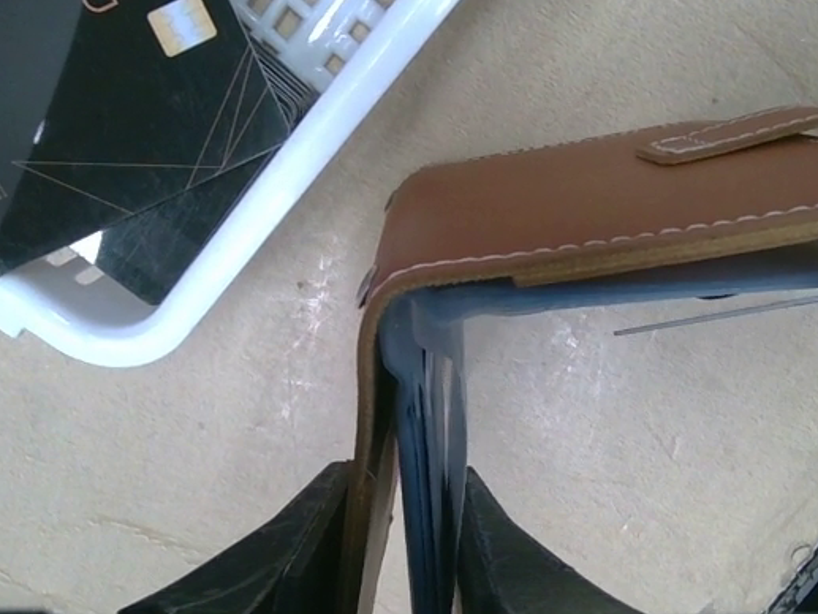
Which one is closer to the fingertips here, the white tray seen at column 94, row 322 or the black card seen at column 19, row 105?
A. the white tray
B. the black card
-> A
